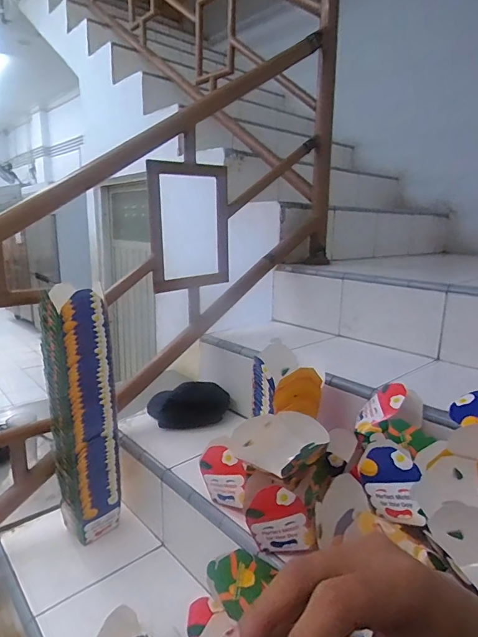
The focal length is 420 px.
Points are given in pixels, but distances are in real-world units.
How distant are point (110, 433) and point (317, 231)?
883 millimetres

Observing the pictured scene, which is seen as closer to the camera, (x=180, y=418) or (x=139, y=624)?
(x=139, y=624)

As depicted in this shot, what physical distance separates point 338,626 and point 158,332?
6.385 feet

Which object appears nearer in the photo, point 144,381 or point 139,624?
point 139,624

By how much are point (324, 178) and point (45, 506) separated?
124.4cm

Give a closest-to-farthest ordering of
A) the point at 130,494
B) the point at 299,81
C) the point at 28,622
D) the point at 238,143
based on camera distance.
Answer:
the point at 28,622 < the point at 130,494 < the point at 299,81 < the point at 238,143

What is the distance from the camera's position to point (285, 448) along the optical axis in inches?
27.89

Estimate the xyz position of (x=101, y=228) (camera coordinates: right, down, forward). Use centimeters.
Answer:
(-80.2, -52.3, 242.5)

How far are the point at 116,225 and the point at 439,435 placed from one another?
6.678 feet

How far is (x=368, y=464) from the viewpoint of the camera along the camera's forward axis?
0.636m

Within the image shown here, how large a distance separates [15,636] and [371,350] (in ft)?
3.329

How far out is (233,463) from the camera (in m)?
0.750

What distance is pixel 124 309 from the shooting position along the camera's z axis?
7.803 ft

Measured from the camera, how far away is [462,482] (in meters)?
0.582

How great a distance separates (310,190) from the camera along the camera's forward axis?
4.588 ft

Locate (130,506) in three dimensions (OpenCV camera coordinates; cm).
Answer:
(-26.6, 45.9, 101.9)

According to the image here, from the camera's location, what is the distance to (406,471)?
1.962ft

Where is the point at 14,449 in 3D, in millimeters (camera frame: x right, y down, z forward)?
(-475, 277, 882)

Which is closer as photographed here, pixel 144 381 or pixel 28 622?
pixel 28 622

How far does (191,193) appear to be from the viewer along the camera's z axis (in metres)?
1.137

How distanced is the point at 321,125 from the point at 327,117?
0.113ft

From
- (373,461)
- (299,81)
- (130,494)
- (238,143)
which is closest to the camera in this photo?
(373,461)

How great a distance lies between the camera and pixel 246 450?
2.427 ft
